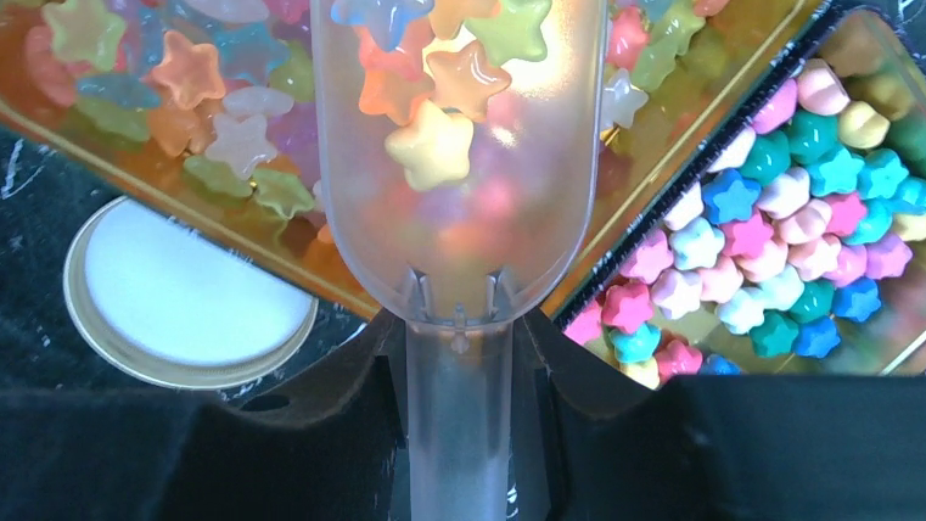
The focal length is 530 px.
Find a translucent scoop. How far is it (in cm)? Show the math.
Location: (458, 150)
Edges: (331, 228), (584, 228)
Span in the image = 584 - 331 = 253 px
True span ≈ 5.6 cm
Depth = focal length × true span / span in the image = 530 × 5.6 / 253 = 11.7 cm
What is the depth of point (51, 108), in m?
0.14
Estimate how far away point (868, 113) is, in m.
0.21
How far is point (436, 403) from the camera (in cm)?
11.6
